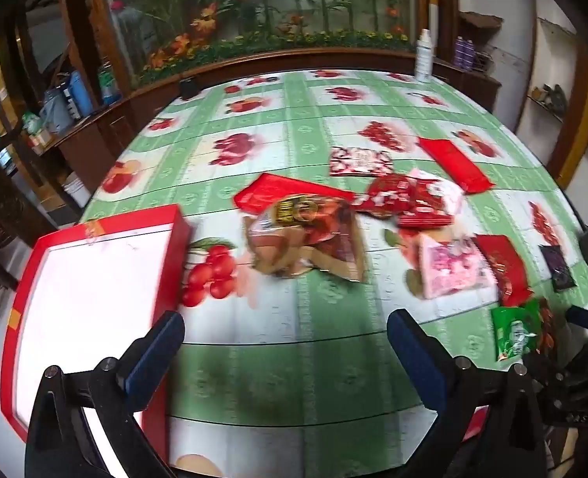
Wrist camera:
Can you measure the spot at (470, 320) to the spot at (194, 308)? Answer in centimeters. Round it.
22 centimeters.
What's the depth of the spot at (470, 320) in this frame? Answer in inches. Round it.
6 inches.
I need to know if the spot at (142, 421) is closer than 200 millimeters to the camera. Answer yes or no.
Yes.
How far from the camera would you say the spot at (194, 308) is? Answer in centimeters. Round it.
17 centimeters.
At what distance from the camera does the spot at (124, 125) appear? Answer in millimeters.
1073 millimeters.
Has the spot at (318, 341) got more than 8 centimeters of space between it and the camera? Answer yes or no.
Yes.
